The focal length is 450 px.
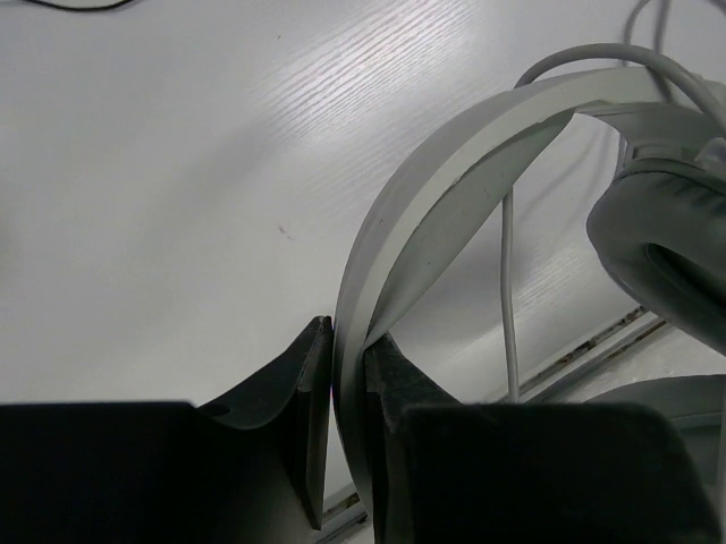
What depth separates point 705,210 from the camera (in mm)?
138

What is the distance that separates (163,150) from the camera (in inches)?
12.16

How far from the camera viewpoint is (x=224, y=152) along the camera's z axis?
1.021 feet

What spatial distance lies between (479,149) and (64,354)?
336 mm

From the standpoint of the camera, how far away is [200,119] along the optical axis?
1.011ft

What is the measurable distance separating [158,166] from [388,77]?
173 millimetres

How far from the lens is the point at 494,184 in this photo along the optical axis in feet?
0.396

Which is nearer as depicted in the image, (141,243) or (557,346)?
(141,243)

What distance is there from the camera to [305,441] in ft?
0.271

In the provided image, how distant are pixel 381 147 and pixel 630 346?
0.242 m

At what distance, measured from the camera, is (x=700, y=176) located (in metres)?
0.135

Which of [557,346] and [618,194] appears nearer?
[618,194]

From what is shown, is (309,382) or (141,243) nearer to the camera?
(309,382)

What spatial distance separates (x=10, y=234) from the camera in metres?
0.308

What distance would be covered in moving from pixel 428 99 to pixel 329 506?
31.3cm

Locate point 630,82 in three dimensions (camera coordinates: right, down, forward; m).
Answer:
(0.068, -0.051, 0.113)

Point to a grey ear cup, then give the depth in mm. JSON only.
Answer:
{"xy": [664, 244], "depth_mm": 156}

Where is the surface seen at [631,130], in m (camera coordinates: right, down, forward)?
(0.081, -0.045, 0.135)
